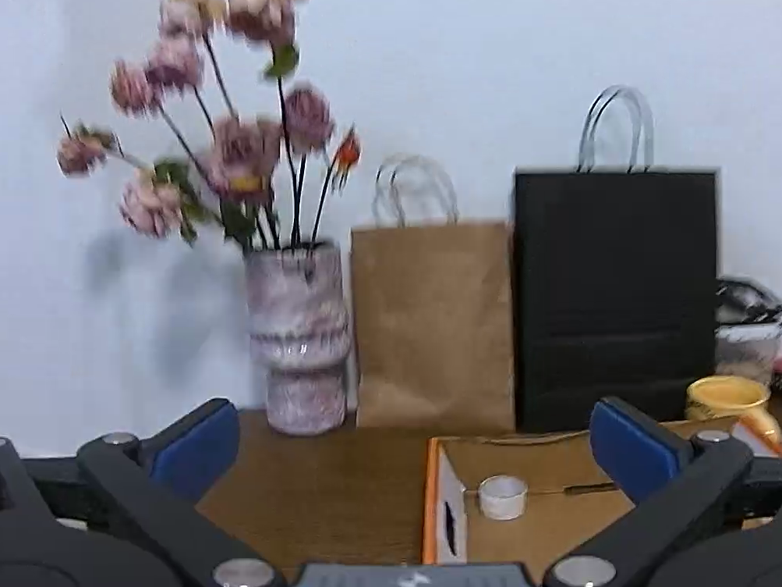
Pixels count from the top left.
**Question:** Which way, right or left, should you tell someone standing behind the camera and facing the same way to turn so the black bag at x=616, y=252 is straight ahead?
**Answer:** Right.

**Question:** A crop window starts centred on the image; to bring it closer to the black bag at x=616, y=252, should it slide left or right?
**Answer:** Right.

